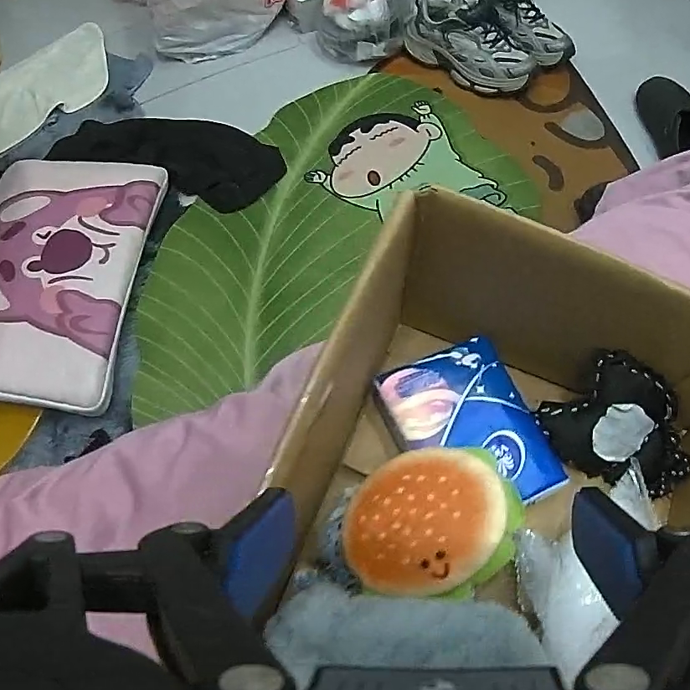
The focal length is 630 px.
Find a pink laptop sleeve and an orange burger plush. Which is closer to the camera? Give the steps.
Pink laptop sleeve: at (48, 286), depth ≈ 64.6 cm
Orange burger plush: at (429, 522), depth ≈ 18.3 cm
Depths: 18.3 < 64.6
Closer to the camera: orange burger plush
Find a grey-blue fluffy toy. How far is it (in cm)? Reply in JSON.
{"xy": [399, 630], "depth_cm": 15.3}
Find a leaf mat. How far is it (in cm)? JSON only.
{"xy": [290, 228], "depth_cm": 80.2}
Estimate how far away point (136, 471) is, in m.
0.24
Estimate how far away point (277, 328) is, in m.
0.73
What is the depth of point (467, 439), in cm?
22.1
